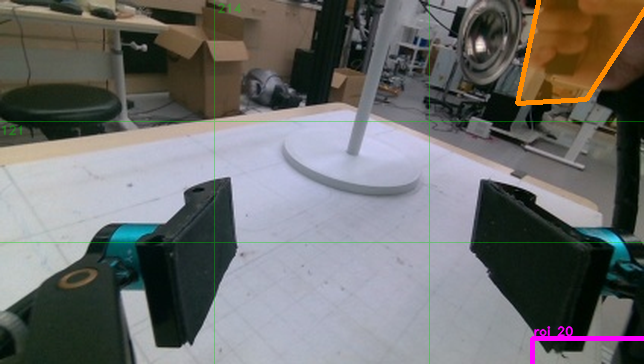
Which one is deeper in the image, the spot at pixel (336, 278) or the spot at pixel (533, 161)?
spot at pixel (533, 161)
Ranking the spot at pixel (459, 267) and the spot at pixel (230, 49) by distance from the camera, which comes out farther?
spot at pixel (230, 49)
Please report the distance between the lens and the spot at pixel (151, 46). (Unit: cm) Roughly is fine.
218
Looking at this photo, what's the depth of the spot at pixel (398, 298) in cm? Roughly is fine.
27
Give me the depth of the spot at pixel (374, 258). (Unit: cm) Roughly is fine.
31
